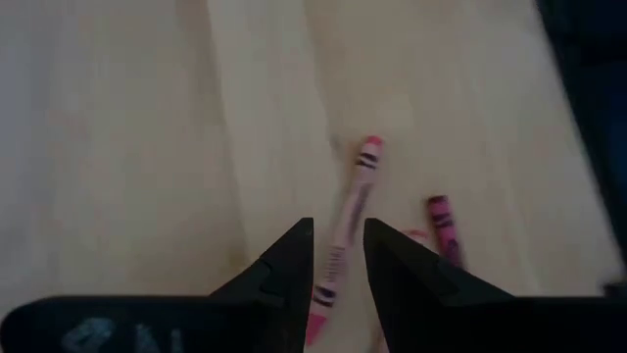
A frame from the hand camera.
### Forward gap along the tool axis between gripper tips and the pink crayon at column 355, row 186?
1.6 inches

